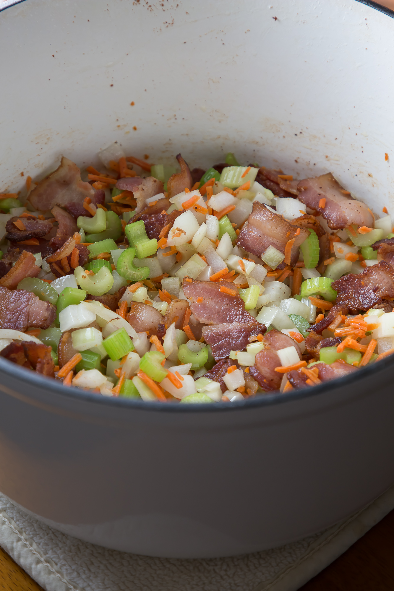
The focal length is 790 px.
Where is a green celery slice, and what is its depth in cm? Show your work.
Location: (310, 250)
Edge pixels: (310, 268), (311, 230)
Size in the image = sqrt((311 - 310)^2 + (268 - 230)^2) = 38 px
True size: about 2.2 cm
Distance = focal length * true size / size in the image = 790 * 2.2 / 38 = 45.7 cm
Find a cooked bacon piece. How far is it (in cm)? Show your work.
Location: (216, 303)
Edge pixels: (182, 286), (262, 325)
Size in the image = sqrt((262 - 182)^2 + (325 - 286)^2) = 89 px
True size: about 4.6 cm
Distance = focal length * true size / size in the image = 790 * 4.6 / 89 = 40.8 cm
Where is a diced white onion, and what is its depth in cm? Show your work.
Location: (76, 316)
Edge pixels: (59, 321), (95, 312)
Size in the image = sqrt((95 - 59)^2 + (321 - 312)^2) = 37 px
True size: about 1.8 cm
Distance = focal length * true size / size in the image = 790 * 1.8 / 37 = 38.4 cm
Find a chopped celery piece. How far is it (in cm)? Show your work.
Location: (39, 289)
Edge pixels: (19, 281), (57, 297)
Size in the image = sqrt((57 - 19)^2 + (297 - 281)^2) = 41 px
True size: about 2.2 cm
Distance = focal length * true size / size in the image = 790 * 2.2 / 41 = 42.4 cm
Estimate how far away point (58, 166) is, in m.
0.470
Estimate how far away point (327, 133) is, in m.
0.464
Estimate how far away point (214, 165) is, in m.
0.505
